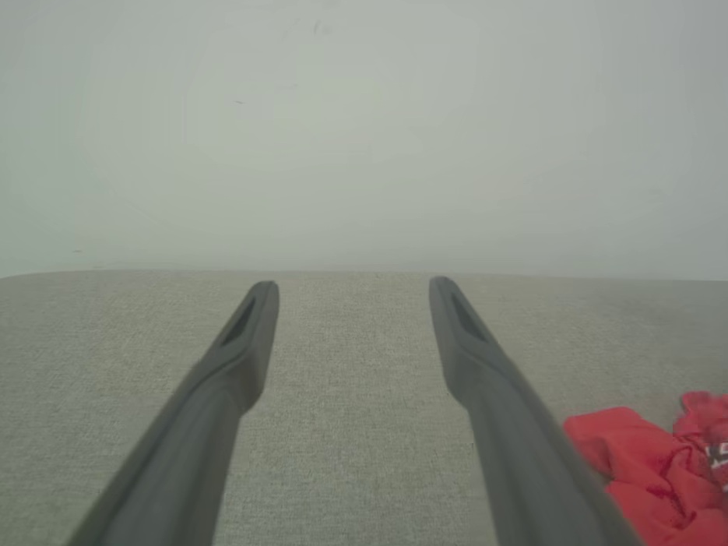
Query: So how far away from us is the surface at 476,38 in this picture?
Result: Around 481 millimetres
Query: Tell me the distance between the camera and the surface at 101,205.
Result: Around 556 millimetres
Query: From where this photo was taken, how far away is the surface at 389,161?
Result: Around 550 millimetres
